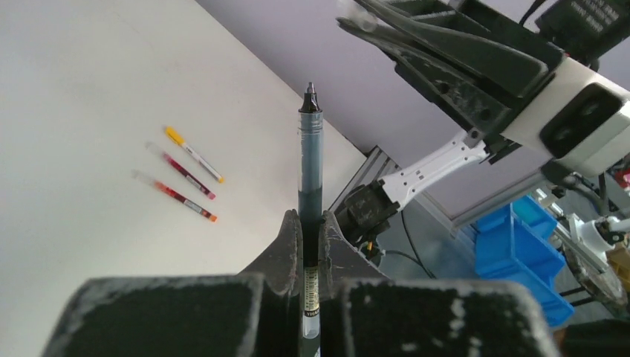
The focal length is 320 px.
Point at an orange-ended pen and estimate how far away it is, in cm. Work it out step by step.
Pixel: (138, 175)
Opposite edges: (133, 171), (216, 218)
Size in the image = sqrt((216 - 133)^2 + (218 - 171)^2) = 95 px
Real size: about 15.2 cm
Distance = focal length * real size / size in the image = 320 * 15.2 / 95 = 51.2 cm
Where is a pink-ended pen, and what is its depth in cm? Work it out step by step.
Pixel: (151, 146)
Opposite edges: (147, 143), (215, 197)
Size in the image = sqrt((215 - 147)^2 + (197 - 143)^2) = 87 px
Real size: about 15.0 cm
Distance = focal length * real size / size in the image = 320 * 15.0 / 87 = 55.2 cm
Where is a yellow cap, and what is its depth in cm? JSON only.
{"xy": [169, 130], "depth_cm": 58.0}
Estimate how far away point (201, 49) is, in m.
0.747
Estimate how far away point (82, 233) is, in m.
0.430
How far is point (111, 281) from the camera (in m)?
0.034
